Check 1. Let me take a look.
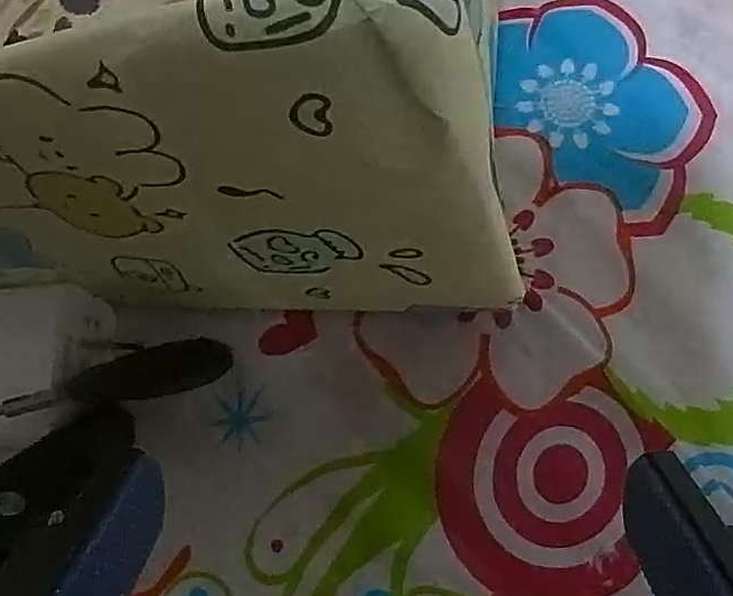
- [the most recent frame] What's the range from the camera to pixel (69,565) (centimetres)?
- Approx. 8.1 cm.
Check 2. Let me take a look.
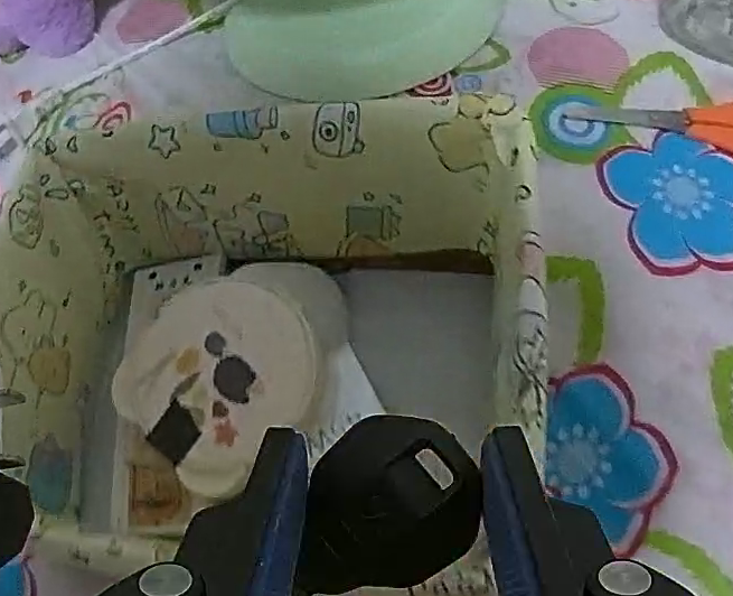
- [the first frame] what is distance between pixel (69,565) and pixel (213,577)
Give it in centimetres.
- Approx. 7.2 cm.
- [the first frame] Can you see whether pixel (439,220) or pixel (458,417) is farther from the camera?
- Pixel (458,417).
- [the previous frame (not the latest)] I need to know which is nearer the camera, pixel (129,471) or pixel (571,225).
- Pixel (129,471).
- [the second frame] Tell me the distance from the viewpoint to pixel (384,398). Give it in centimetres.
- Approx. 27.4 cm.
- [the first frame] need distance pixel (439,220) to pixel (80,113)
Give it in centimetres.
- Approx. 5.6 cm.
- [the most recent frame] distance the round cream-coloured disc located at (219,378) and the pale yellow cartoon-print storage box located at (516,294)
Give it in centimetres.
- Approx. 11.2 cm.
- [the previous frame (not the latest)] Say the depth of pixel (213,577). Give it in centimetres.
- Approx. 14.8 cm.
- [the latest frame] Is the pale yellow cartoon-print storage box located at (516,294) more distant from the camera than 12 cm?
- Yep.
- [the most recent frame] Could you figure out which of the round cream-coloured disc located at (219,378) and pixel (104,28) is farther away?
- Pixel (104,28).
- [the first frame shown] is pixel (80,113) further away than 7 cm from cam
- Yep.
